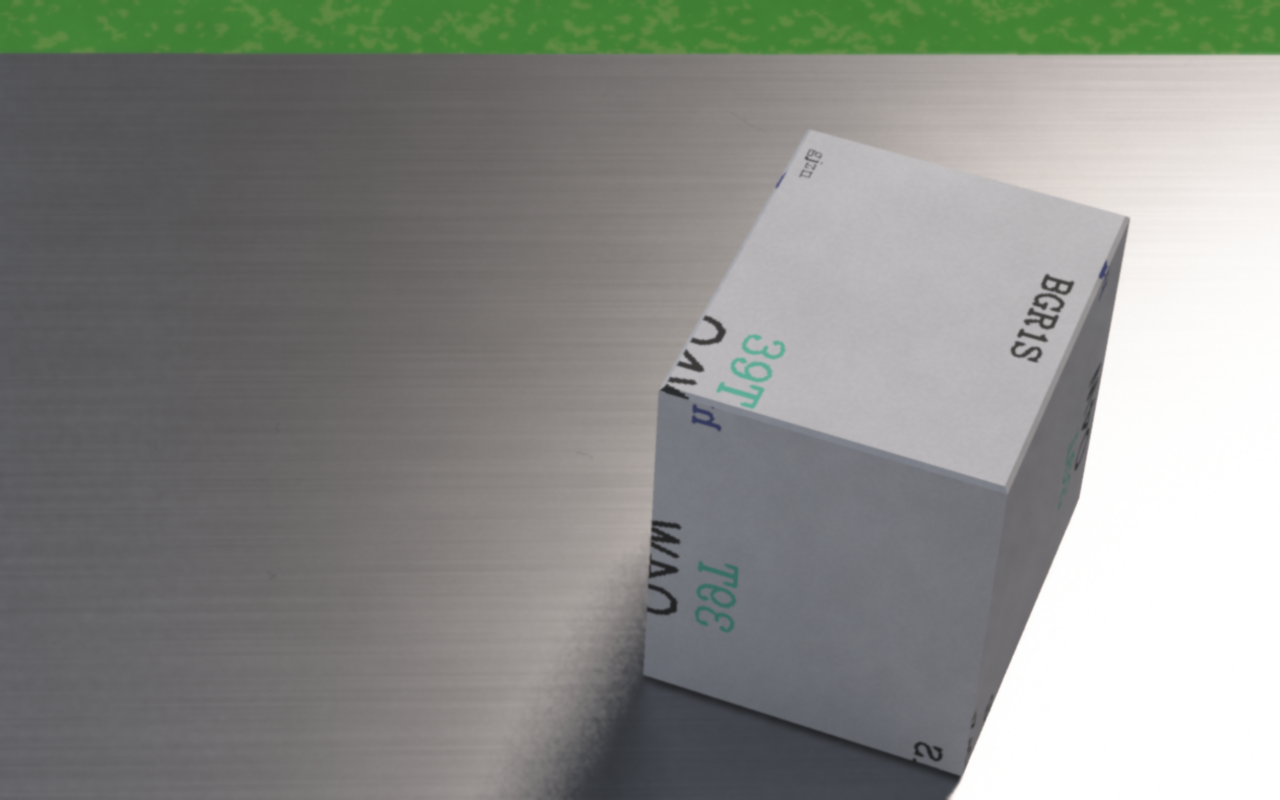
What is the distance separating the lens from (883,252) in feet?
1.864

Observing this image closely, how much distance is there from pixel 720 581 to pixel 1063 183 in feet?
0.541

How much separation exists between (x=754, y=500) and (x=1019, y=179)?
0.167 meters

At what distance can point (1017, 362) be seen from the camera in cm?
54.9

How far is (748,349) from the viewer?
21.63 inches

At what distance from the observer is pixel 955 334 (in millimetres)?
554

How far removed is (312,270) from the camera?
666 millimetres

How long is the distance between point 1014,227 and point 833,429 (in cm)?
6.1

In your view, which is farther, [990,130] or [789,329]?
[990,130]

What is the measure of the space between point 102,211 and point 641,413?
12.2 cm

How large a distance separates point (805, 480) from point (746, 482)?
1.1 cm

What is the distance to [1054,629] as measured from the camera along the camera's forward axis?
1.978 ft

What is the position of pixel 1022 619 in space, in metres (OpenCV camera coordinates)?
(0.068, 0.039, 0.594)

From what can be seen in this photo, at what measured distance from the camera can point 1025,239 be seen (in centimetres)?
57.2

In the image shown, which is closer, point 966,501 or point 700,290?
point 966,501

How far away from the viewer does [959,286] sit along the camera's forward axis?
56.2 cm

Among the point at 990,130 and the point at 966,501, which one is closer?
the point at 966,501

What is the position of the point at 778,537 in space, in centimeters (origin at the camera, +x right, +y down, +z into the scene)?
(2.3, 2.3, 55.5)

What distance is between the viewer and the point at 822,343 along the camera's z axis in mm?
551

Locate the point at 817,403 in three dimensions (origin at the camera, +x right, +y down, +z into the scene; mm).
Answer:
(29, 1, 541)

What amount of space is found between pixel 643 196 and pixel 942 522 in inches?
6.58
